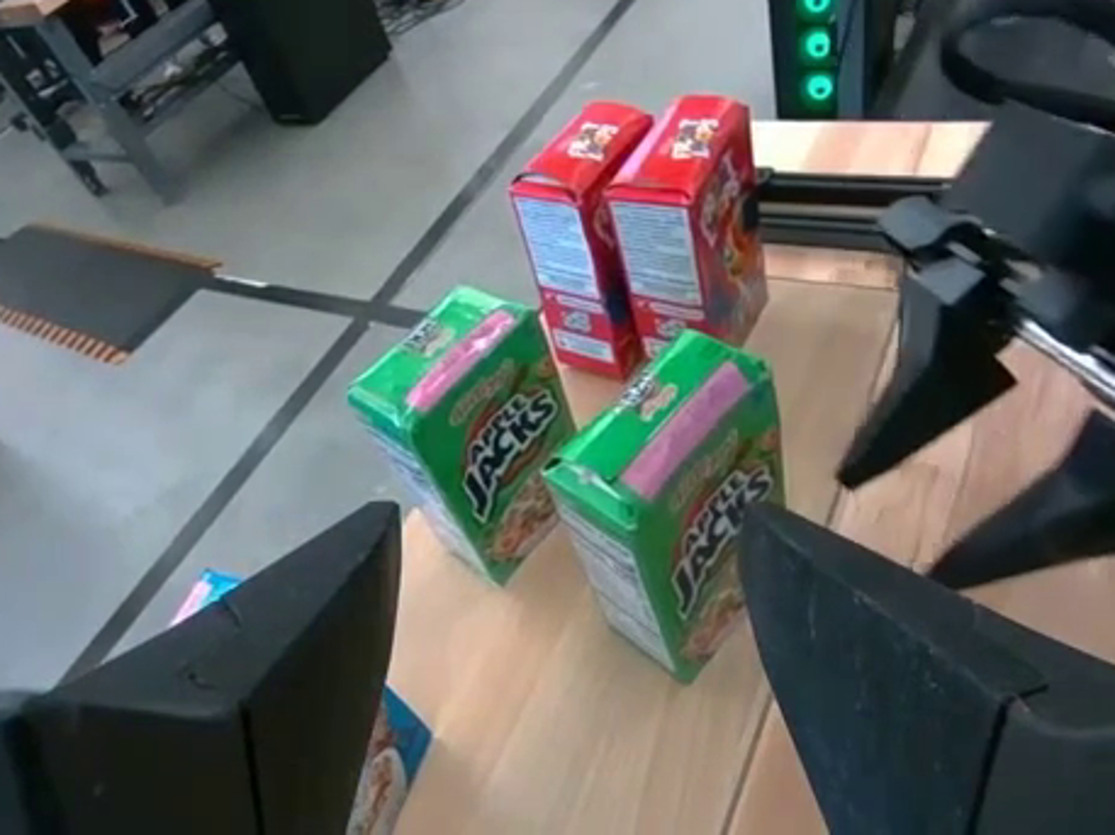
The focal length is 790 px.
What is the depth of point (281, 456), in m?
2.044
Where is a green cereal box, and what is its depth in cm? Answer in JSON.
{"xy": [658, 478], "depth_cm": 24.6}
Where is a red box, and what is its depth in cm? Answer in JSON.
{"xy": [556, 191], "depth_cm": 35.5}
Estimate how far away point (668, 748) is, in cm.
30.2
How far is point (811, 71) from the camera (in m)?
2.097
